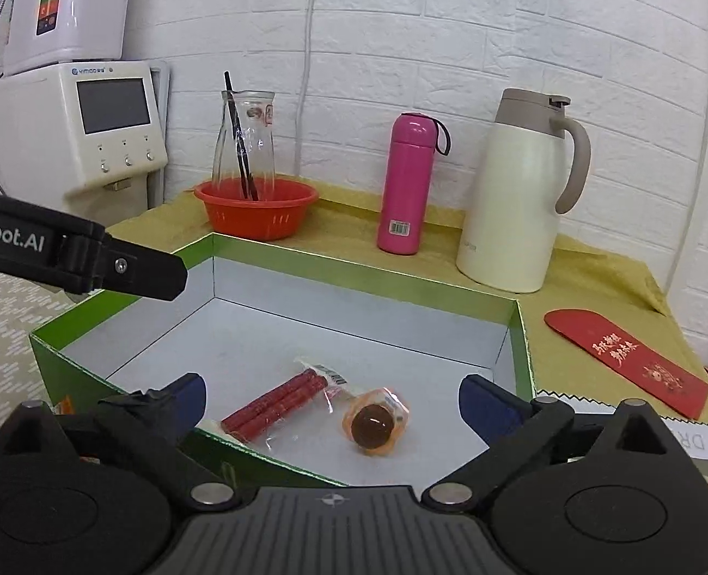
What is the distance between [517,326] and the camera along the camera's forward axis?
282mm

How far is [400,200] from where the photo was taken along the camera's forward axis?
556 mm

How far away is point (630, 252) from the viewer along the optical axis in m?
0.54

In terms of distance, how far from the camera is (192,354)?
12.03 inches

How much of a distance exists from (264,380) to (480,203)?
0.37 meters

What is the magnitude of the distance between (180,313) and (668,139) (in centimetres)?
70.2

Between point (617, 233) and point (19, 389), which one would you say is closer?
point (19, 389)

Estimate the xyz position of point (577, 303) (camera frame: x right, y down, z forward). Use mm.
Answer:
(303, 23, 493)

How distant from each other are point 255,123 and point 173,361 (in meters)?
0.37

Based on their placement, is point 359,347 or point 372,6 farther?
point 372,6

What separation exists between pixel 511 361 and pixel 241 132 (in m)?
0.46

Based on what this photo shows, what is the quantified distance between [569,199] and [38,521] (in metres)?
0.50

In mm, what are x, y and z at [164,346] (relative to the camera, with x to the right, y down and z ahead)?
(-155, 49, 307)

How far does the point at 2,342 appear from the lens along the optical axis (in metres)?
0.26

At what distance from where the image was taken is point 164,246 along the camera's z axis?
49.7cm

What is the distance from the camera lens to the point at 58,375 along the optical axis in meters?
0.18

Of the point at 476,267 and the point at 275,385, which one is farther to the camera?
the point at 476,267

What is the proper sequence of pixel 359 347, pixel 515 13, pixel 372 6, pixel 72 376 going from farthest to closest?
pixel 372 6, pixel 515 13, pixel 359 347, pixel 72 376

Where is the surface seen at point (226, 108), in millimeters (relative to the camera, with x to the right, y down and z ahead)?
(-175, -248, 507)

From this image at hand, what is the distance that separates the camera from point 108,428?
69 millimetres

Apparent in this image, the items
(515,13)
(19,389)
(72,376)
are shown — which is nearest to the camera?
(72,376)

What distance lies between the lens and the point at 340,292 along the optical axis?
345 mm

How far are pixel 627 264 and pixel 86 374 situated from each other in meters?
0.68
